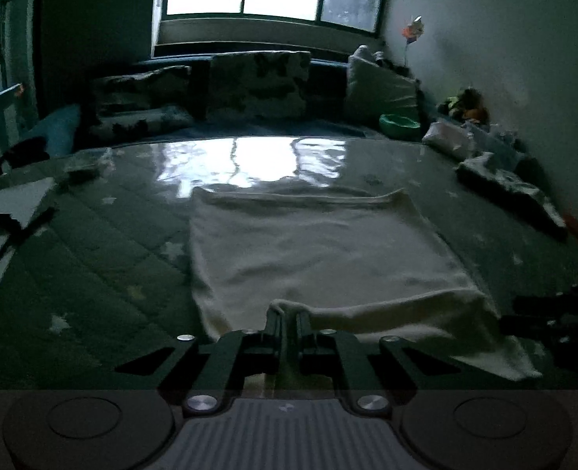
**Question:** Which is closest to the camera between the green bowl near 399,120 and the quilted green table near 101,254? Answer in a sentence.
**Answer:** Of the quilted green table near 101,254 and the green bowl near 399,120, the one nearer the lens is the quilted green table.

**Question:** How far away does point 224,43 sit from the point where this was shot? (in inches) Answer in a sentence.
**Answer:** The depth of point 224,43 is 66.9 inches.

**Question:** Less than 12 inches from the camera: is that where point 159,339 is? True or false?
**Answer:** true

